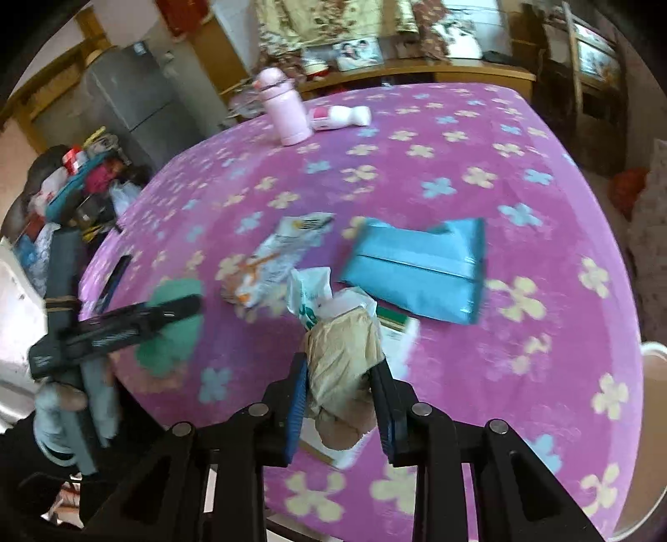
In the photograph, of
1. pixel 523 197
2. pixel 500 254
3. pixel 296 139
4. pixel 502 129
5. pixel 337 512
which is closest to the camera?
pixel 337 512

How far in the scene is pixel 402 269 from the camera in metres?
0.182

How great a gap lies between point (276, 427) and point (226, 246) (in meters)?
0.290

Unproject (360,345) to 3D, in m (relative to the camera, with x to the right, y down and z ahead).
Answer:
(0.011, 0.021, 0.107)

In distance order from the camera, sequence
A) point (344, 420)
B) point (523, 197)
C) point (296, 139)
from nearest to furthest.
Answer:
point (344, 420)
point (523, 197)
point (296, 139)

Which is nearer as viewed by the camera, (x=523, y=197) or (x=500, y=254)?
(x=500, y=254)

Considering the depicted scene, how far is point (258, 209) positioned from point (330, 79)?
4.166 feet

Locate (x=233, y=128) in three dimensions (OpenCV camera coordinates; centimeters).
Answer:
(-38.8, -64.0, 77.0)

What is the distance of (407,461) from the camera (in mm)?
64

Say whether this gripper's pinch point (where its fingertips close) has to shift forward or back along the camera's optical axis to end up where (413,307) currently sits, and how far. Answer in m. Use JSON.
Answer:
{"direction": "forward", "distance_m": 0.046}

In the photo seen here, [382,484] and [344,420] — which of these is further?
[382,484]

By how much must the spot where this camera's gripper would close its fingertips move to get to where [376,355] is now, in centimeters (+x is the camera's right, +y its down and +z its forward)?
(1.6, -1.2, -2.3)

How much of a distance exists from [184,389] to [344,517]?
189 millimetres

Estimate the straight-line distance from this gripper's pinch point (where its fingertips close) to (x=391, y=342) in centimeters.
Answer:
5.8

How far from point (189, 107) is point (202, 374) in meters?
2.194

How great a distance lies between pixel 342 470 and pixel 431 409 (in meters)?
0.105

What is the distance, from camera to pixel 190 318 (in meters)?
0.200

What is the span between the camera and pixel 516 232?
18.8 centimetres

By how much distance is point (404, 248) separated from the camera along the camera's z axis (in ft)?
0.611

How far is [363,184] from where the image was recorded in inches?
11.31

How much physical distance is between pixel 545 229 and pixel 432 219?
118mm

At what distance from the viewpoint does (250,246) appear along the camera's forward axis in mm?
292

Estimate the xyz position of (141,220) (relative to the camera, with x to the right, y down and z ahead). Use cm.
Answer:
(-57.0, -22.4, 57.5)

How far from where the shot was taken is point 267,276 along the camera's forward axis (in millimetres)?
210

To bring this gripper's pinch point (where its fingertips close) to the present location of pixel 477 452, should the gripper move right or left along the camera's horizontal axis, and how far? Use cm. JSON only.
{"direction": "right", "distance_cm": 4.2}

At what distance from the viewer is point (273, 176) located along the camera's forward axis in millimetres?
378

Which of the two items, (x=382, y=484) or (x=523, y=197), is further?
(x=523, y=197)
